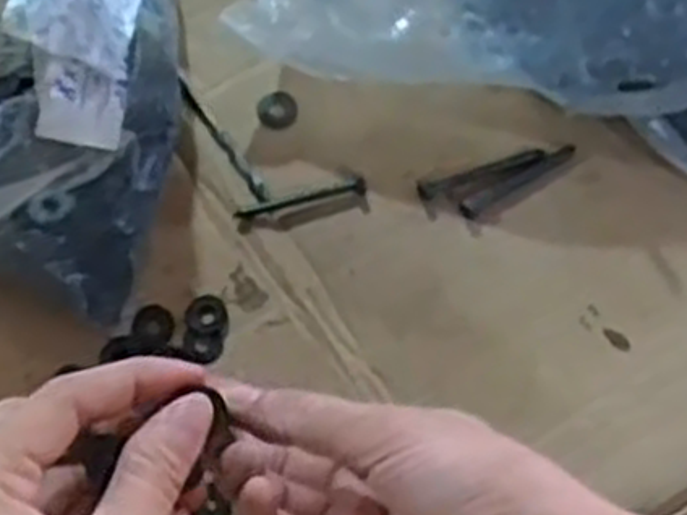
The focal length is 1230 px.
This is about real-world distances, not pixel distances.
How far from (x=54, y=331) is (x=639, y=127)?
0.943ft

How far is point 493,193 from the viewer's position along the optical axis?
584 mm

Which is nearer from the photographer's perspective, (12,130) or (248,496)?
(248,496)

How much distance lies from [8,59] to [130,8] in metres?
0.055

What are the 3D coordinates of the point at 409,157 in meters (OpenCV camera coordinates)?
(0.031, -0.048, 0.591)

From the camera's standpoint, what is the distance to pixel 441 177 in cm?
58.7

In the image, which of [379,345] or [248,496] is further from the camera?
[379,345]

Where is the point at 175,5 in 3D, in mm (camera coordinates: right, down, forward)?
(-83, -125, 604)

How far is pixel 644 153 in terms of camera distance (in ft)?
1.938

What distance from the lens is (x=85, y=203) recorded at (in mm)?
539

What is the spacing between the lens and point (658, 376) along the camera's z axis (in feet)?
1.837

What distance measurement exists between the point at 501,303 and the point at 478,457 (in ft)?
0.673

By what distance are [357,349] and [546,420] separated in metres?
0.090

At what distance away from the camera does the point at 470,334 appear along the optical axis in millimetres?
566

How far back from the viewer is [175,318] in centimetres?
56.4

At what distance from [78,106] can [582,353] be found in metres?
0.250

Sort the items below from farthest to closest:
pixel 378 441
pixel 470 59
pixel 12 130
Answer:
pixel 470 59 > pixel 12 130 > pixel 378 441

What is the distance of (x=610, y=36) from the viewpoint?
21.79 inches

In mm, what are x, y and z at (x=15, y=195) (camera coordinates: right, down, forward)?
(-137, -26, 504)

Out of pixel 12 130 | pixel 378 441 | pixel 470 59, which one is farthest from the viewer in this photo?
pixel 470 59

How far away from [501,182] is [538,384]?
0.098m

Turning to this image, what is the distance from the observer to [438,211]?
1.907 ft

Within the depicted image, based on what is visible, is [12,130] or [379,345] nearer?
[12,130]
